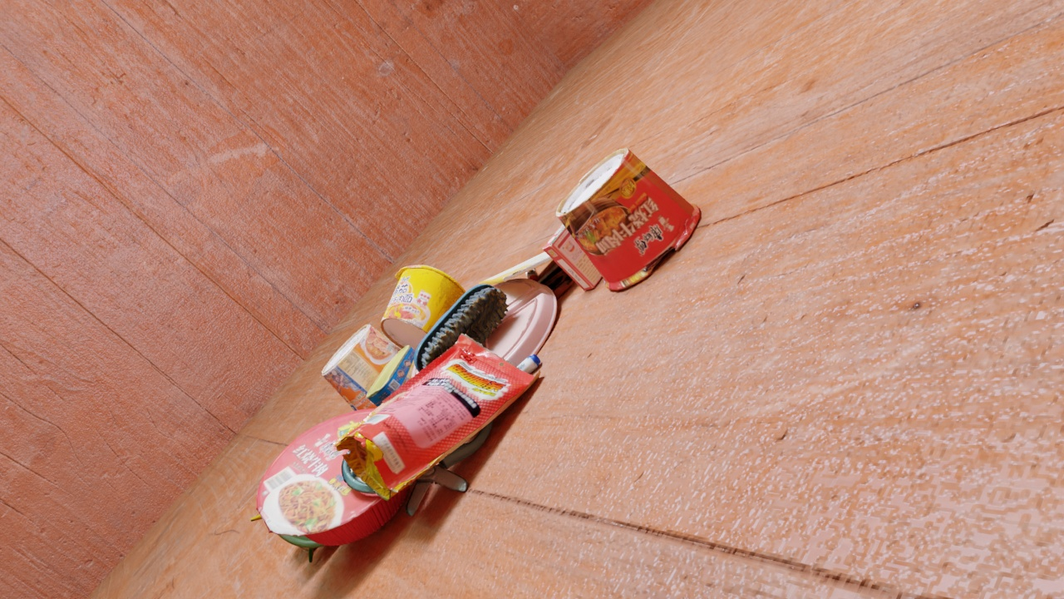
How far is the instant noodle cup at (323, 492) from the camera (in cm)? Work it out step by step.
Edge pixels: (371, 410), (271, 532)
Physical span parallel to the image plane ~ 18.2 cm
Apparent span = sqrt((371 - 271)**2 + (532 - 410)**2) = 158 px
Focal length ~ 760 px
Distance = focal length * physical span / apparent span = 760 * 18.2 / 158 = 87.5 cm
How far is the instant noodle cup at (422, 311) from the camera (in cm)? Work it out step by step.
Edge pixels: (443, 271), (386, 336)
Physical span parallel to the image plane ~ 15.1 cm
Apparent span = sqrt((443 - 386)**2 + (336 - 271)**2) = 86 px
Distance = focal length * physical span / apparent span = 760 * 15.1 / 86 = 133.4 cm
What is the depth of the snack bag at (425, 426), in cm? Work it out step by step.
Edge pixels: (357, 476), (500, 357)
Physical span parallel to the image plane ~ 20.0 cm
Apparent span = sqrt((500 - 357)**2 + (476 - 357)**2) = 186 px
Distance = focal length * physical span / apparent span = 760 * 20.0 / 186 = 81.7 cm
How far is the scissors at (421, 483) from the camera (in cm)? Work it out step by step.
Edge pixels: (341, 470), (490, 431)
Physical span parallel to the image plane ~ 16.8 cm
Apparent span = sqrt((490 - 341)**2 + (470 - 431)**2) = 154 px
Distance = focal length * physical span / apparent span = 760 * 16.8 / 154 = 82.9 cm
